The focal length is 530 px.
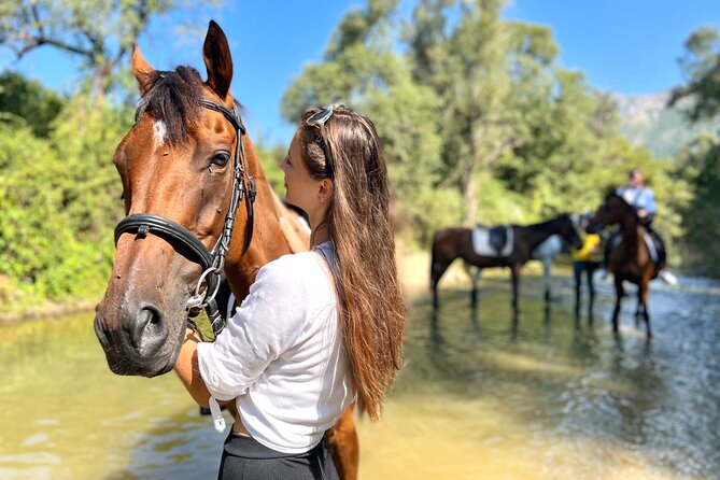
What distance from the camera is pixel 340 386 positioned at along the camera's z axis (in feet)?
4.56

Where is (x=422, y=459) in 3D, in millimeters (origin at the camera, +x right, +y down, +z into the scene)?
(480, 1684, 4039)

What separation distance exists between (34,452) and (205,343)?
12.1 feet

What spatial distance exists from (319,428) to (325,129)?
2.56ft

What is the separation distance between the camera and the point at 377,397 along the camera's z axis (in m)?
1.41

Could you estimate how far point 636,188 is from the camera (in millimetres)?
9211

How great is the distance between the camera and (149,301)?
126 cm

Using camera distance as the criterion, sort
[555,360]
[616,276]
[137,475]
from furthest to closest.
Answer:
[616,276], [555,360], [137,475]

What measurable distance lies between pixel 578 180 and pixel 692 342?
22739 mm

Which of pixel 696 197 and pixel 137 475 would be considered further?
pixel 696 197

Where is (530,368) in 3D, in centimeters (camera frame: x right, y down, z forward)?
(212, 161, 656)

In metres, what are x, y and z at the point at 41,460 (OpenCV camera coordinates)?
(-2.36, 1.63, 3.90)

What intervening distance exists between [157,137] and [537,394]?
5.12 meters

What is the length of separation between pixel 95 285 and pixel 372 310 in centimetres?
992

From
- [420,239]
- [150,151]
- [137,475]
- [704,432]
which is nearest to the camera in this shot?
[150,151]

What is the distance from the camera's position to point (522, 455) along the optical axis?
13.4ft

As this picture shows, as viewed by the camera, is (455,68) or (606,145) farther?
(606,145)

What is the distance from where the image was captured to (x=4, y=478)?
360cm

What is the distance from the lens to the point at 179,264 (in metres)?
1.38

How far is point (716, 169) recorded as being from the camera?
22.8m

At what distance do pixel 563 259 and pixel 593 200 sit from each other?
5706 mm

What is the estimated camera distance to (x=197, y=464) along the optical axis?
394 cm

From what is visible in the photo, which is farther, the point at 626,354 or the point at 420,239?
the point at 420,239
